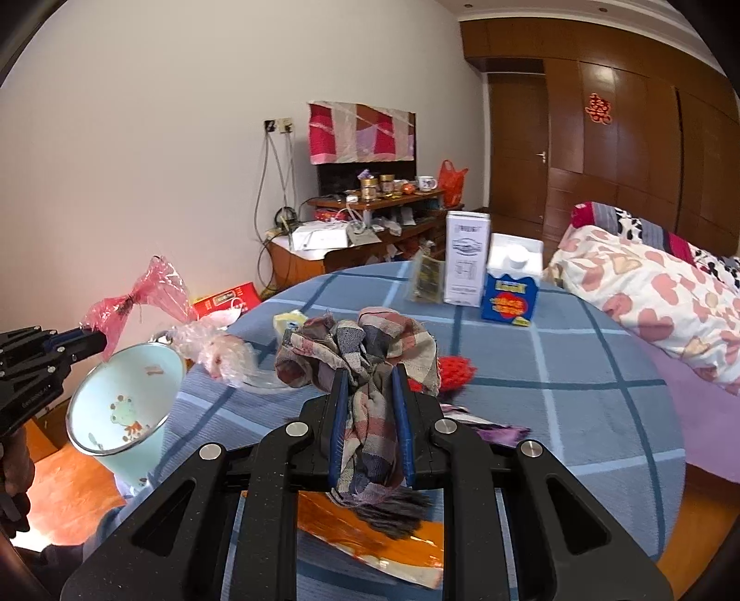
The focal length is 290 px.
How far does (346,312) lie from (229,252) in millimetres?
1226

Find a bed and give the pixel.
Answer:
(648, 287)

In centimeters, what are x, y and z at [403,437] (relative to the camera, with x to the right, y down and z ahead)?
(1.1, 3.8, 7.5)

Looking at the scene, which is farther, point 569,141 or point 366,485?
point 569,141

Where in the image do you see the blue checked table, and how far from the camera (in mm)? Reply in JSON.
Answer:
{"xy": [578, 407], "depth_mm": 211}

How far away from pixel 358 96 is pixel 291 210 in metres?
0.975

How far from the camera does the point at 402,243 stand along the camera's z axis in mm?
1700

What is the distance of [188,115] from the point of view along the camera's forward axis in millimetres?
936

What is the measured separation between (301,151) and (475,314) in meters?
1.515

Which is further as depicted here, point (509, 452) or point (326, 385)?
point (326, 385)

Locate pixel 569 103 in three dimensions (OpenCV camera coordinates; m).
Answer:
(2.133, -2.108, 1.852)

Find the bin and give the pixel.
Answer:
(125, 398)

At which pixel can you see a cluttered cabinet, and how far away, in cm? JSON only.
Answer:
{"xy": [370, 217], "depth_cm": 141.6}

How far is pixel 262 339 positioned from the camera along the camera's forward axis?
34.3 cm

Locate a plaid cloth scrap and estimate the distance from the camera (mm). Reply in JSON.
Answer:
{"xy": [366, 352], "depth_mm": 130}

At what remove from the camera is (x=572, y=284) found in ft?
1.924

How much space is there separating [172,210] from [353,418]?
4.626ft

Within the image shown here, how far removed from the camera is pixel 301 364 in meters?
0.129

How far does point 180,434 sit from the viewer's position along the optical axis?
0.669 feet

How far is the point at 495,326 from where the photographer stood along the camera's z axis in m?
0.349

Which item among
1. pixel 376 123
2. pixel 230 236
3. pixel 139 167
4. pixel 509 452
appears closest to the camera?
pixel 509 452

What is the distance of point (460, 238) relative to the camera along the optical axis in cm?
35.3
